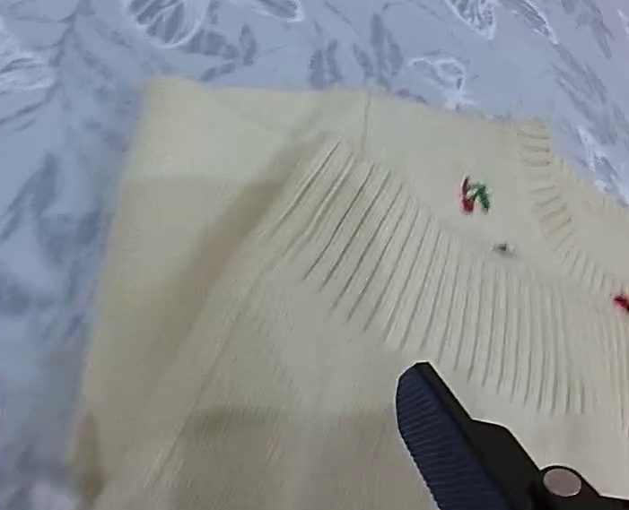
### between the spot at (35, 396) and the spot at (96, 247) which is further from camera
the spot at (96, 247)

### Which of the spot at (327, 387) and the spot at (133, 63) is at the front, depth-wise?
the spot at (327, 387)

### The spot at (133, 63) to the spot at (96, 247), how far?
10.3 cm

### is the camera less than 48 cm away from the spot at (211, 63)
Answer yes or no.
yes

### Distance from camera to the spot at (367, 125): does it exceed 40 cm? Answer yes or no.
no

